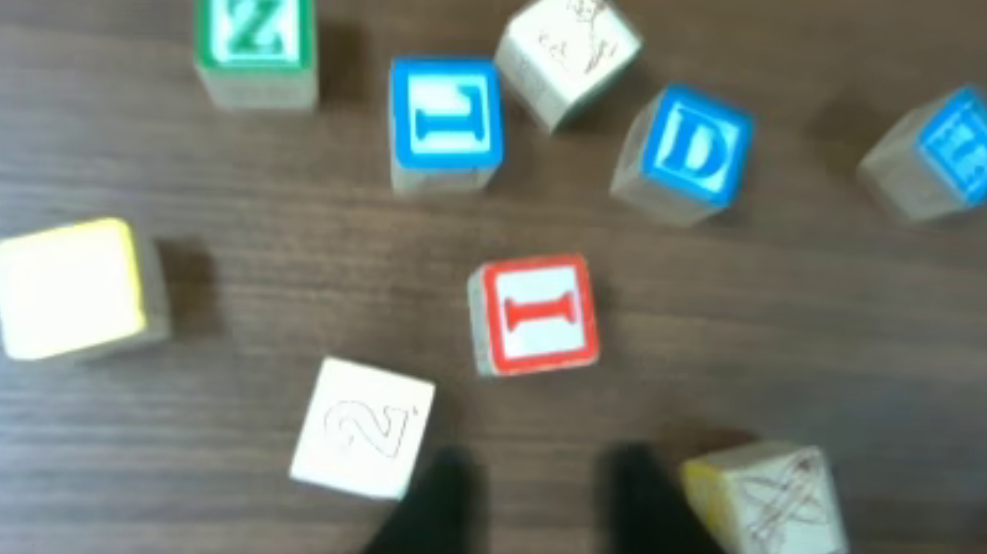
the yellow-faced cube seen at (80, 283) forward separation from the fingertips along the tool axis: 9.7 cm
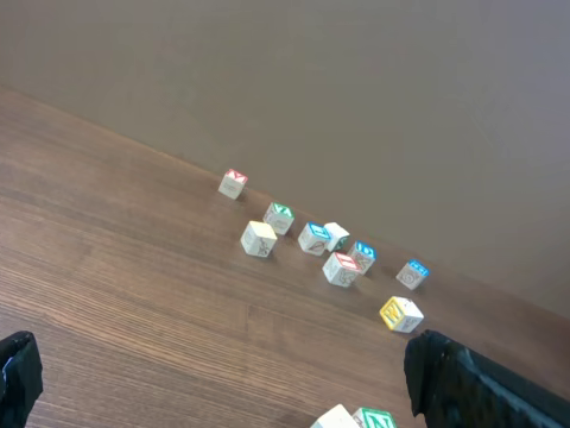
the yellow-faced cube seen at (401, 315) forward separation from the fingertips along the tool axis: 27.9 cm
